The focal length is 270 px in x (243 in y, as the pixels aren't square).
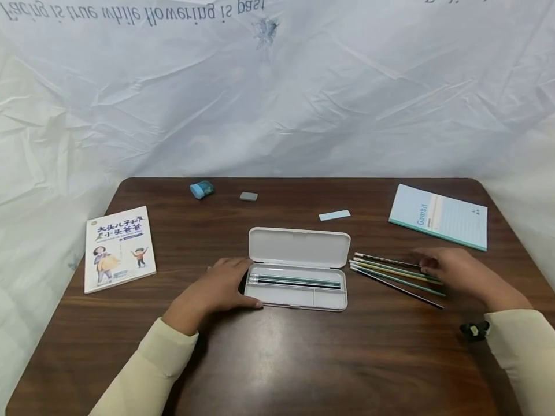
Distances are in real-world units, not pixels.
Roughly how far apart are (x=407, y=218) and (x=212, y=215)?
0.479 m

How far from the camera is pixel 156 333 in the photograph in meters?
0.382

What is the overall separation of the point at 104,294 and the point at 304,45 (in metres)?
0.656

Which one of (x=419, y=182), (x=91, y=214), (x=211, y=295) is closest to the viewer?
(x=211, y=295)

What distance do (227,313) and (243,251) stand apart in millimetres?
147

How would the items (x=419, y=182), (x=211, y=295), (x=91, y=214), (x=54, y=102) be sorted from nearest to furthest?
(x=211, y=295) < (x=54, y=102) < (x=91, y=214) < (x=419, y=182)

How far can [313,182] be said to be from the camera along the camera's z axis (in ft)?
2.448

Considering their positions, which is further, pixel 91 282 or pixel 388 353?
pixel 91 282

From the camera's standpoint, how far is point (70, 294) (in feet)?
1.769

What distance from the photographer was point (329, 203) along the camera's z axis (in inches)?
27.71

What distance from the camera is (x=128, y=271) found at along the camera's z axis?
0.564 metres

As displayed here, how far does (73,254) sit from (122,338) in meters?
0.265

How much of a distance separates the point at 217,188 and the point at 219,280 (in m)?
0.350

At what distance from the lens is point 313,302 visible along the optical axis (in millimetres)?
529

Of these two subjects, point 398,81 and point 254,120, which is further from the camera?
point 254,120

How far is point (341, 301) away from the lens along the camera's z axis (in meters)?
0.531

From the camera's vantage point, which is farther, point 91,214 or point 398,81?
point 91,214

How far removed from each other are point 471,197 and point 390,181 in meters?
0.200

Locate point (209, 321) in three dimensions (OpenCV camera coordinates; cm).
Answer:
(-13.1, 24.3, 51.2)

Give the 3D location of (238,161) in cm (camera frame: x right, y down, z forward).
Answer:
(-10.1, -13.6, 69.2)

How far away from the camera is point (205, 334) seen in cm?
49.6

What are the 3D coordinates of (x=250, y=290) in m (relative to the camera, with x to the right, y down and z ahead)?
(-0.056, 0.187, 0.545)

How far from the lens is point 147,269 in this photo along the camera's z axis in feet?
1.875
